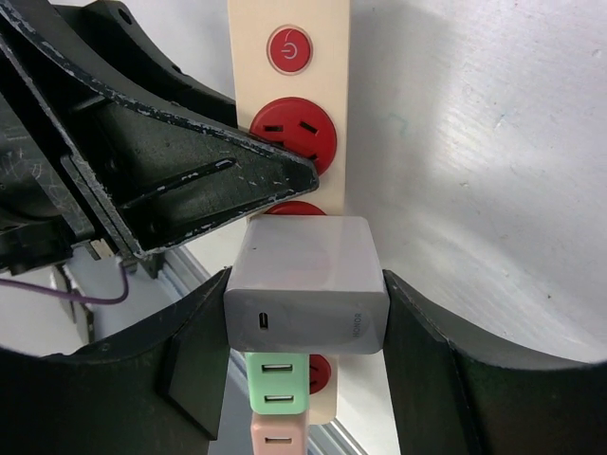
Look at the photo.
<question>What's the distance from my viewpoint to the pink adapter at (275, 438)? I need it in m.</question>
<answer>0.170 m</answer>
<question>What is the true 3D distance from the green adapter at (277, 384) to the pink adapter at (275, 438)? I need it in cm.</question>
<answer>3.4 cm</answer>
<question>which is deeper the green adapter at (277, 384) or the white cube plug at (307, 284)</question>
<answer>The green adapter</answer>
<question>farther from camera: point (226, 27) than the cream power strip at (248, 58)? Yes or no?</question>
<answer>Yes</answer>
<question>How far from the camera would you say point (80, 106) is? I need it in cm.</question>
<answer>13.4 cm</answer>
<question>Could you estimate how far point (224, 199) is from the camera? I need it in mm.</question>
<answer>159 mm</answer>
